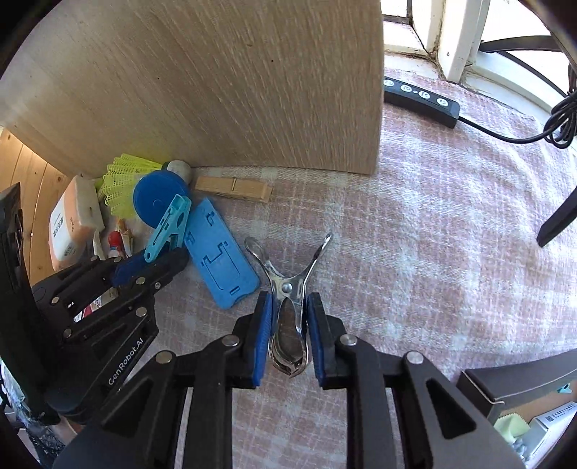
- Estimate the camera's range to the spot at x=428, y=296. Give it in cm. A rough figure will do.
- 11 centimeters
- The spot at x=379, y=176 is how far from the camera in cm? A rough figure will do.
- 12 centimeters
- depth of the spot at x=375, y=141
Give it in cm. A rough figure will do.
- 10 centimeters
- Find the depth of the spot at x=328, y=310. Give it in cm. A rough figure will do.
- 12 centimeters
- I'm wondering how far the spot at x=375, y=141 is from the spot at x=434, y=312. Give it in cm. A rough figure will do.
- 10 centimeters
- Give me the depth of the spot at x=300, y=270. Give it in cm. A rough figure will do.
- 13 centimeters
